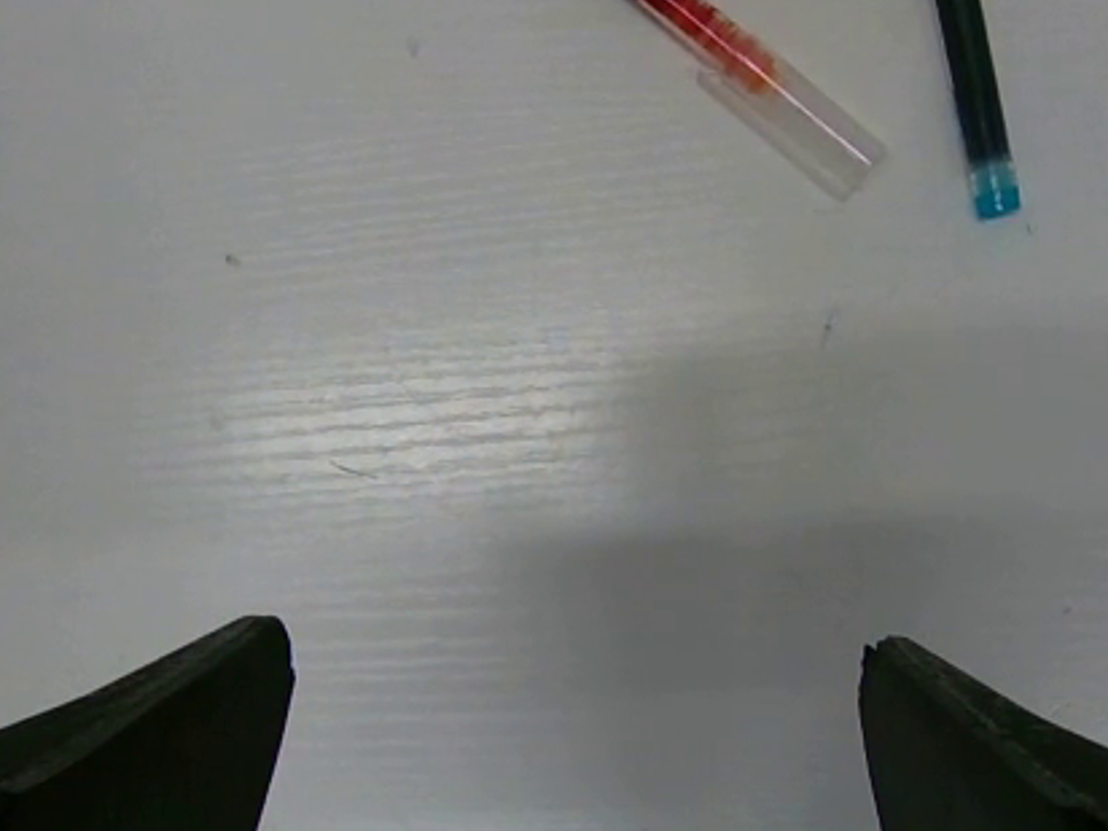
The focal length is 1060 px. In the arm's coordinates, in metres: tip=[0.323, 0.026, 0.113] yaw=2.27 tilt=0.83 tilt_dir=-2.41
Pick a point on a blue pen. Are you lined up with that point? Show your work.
Blue pen: at (961, 41)
Spot straight below the gripper: (602, 583)
Error right in the image ≈ 0.078 m
Error up in the image ≈ 0.121 m
Image right, in the arm's axes = (cos(yaw), sin(yaw)) = (cos(2.27), sin(2.27)) = (-0.644, 0.765)
Image up, in the arm's axes = (-sin(yaw), cos(yaw)) = (-0.765, -0.644)
Move = error right × image right + error up × image up = 0.078 × (-0.644, 0.765) + 0.121 × (-0.765, -0.644) = (-0.143, -0.018) m
Target = tip + move = (0.323, 0.026) + (-0.143, -0.018) = (0.180, 0.008) m
Distance to move = √((-0.143)² + (-0.018)²) = 0.144 m
Lined up (within 0.02 m)? 0.144 ≥ 0.02, so no
